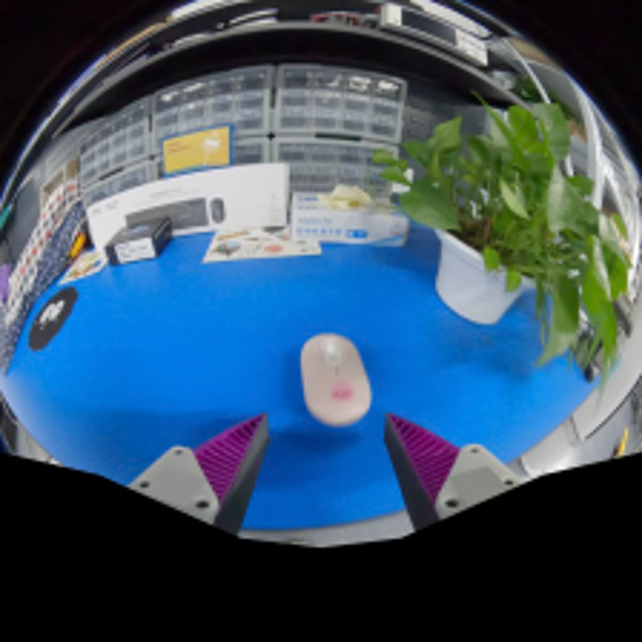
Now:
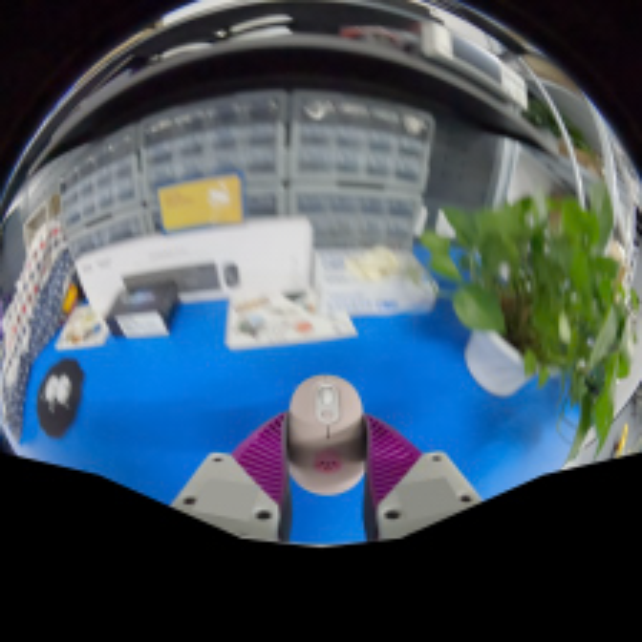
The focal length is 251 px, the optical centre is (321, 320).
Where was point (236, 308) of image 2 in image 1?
[218, 237]
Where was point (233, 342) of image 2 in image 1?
[208, 259]
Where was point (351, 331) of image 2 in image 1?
[317, 253]
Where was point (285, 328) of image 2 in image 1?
[257, 250]
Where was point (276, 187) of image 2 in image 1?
[262, 139]
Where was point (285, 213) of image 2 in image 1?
[268, 160]
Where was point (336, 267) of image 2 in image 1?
[309, 200]
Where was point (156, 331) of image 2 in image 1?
[146, 254]
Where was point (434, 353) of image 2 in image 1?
[400, 277]
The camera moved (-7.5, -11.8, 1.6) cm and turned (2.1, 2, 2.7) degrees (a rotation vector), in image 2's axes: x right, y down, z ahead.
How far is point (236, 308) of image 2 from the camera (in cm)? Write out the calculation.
Same point in image 1: (218, 237)
Lens distortion: too large to triangulate
Depth ≈ 44.6 cm
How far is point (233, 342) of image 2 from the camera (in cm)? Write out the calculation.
Same point in image 1: (208, 259)
Lens distortion: too large to triangulate
Depth ≈ 38.5 cm
